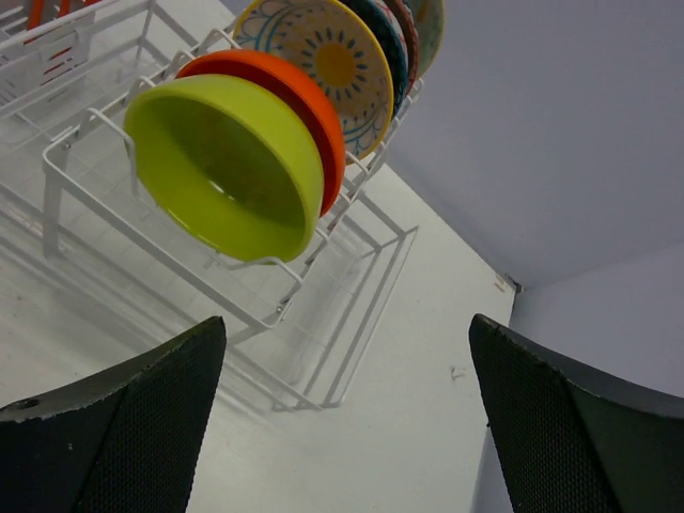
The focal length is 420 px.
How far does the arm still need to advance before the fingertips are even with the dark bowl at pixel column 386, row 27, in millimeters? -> 203
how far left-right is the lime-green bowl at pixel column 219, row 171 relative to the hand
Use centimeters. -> left: 7.9
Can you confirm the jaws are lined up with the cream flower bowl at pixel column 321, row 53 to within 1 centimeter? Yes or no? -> no
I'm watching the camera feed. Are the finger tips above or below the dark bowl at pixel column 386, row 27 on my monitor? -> below
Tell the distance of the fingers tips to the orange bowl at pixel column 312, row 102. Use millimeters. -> 118
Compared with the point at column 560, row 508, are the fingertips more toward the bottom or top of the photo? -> top
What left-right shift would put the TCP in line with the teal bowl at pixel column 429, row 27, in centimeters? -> right: 6.4
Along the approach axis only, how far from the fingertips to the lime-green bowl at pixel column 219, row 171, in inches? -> 4.9
